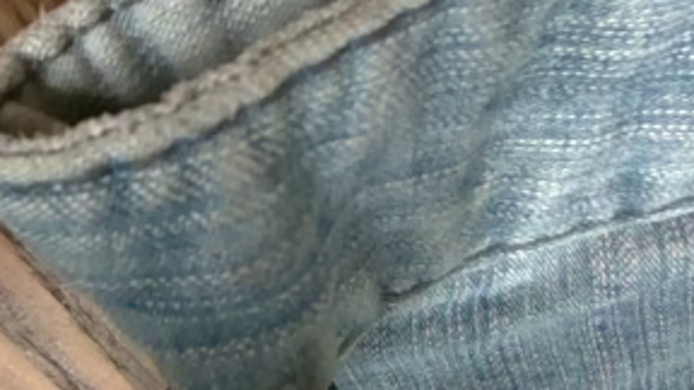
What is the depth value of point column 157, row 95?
The estimated depth of point column 157, row 95 from the camera is 75 mm.

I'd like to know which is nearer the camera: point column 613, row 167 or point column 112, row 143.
Comparing how far point column 613, row 167 and point column 112, row 143 are from the camera, the nearer is point column 112, row 143.

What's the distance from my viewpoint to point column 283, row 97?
Judging by eye, point column 283, row 97 is 77 mm from the camera.

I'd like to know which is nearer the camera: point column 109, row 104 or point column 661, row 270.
Comparing point column 109, row 104 with point column 661, row 270, the nearer to the camera is point column 109, row 104.

